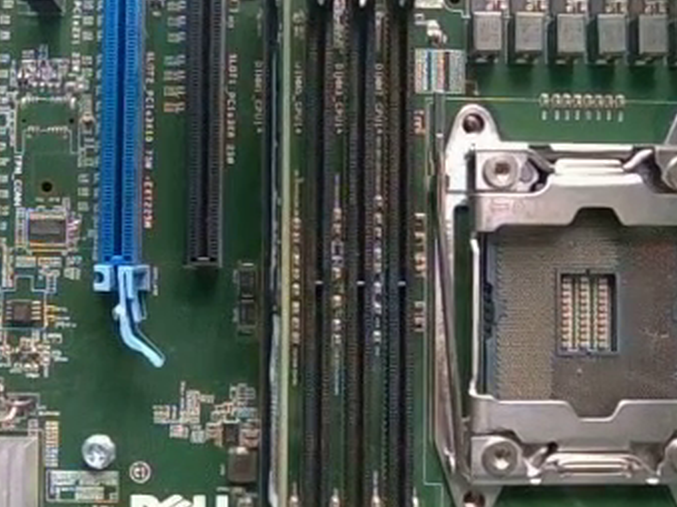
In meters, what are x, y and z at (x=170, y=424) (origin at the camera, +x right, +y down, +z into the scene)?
(-0.042, 0.043, 0.194)

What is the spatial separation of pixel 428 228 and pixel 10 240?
105 mm

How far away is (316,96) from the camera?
0.199m

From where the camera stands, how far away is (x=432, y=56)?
0.204m

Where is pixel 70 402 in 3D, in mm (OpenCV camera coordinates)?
(-67, 37, 191)

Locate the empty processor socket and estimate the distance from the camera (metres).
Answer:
(588,296), 0.204 metres

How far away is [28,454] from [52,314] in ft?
0.114

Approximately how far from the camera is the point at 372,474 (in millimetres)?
196

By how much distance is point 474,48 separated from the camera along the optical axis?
20.1cm

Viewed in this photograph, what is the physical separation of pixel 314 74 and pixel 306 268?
0.049 meters

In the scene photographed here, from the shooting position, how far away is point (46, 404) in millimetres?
190

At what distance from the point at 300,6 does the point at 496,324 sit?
93mm

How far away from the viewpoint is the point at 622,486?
0.206m

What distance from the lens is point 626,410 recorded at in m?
0.202

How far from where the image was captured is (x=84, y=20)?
0.194 metres
